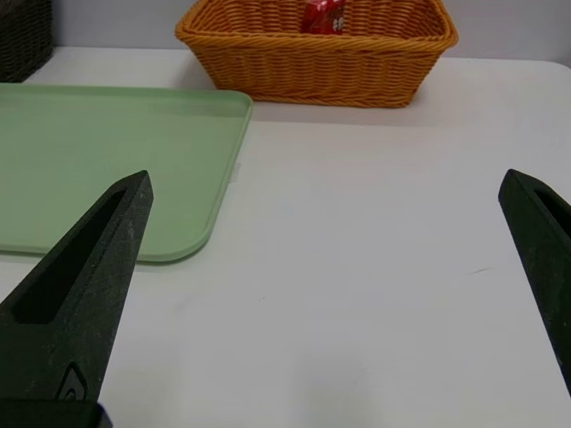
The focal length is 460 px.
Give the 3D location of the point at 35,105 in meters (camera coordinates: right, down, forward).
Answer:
(-0.289, -0.126, 0.522)

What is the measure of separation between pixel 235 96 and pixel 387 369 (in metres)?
0.36

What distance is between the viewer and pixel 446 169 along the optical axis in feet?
1.38

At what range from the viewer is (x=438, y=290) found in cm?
31.1

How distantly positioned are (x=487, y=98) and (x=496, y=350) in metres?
0.35

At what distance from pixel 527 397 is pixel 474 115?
33.2cm

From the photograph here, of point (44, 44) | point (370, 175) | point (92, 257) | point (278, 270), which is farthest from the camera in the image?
point (44, 44)

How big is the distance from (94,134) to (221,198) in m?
0.18

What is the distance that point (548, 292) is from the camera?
95 millimetres

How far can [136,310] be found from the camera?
301mm

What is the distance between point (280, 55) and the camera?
465 millimetres

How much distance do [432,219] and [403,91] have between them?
7.37 inches

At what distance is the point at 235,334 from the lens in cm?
28.6

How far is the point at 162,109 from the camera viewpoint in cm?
51.1

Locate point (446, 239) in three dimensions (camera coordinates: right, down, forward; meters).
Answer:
(0.123, 0.019, 0.349)

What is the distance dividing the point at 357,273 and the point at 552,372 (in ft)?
0.42

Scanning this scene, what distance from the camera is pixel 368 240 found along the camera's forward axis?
34.8 cm

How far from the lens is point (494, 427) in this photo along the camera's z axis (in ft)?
0.79

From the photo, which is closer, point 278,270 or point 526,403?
point 526,403

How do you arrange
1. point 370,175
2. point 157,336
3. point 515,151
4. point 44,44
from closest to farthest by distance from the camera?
point 157,336
point 370,175
point 515,151
point 44,44

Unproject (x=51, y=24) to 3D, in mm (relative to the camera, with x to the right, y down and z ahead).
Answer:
(-320, -260, 615)

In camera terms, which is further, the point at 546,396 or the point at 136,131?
the point at 136,131

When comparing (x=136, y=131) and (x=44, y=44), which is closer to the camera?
(x=136, y=131)
